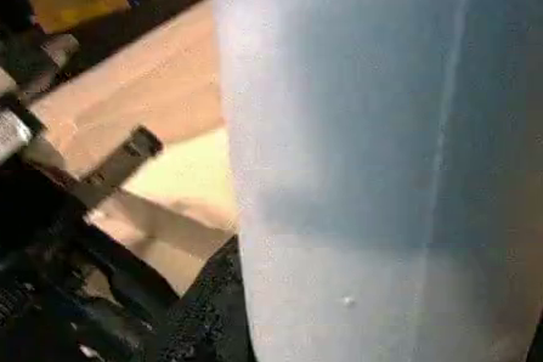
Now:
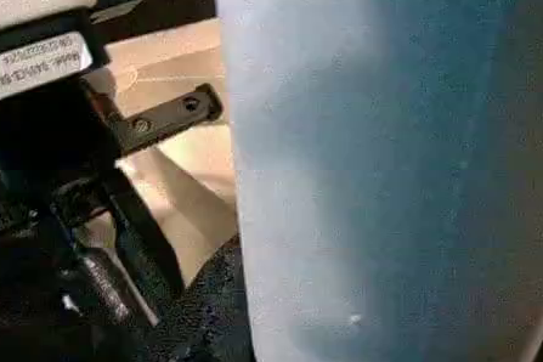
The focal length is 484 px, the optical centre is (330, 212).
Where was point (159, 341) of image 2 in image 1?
on the gripper
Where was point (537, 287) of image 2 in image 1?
on the gripper
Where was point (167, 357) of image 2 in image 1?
on the gripper
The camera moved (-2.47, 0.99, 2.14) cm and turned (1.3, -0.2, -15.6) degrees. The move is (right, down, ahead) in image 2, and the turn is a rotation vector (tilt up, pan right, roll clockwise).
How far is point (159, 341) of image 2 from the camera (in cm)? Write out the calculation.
Same point in image 1: it moves with the camera, so can't triangulate
Estimated depth ≈ 6.9 cm
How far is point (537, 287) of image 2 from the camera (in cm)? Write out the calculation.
Same point in image 1: it moves with the camera, so can't triangulate
Estimated depth ≈ 5.8 cm
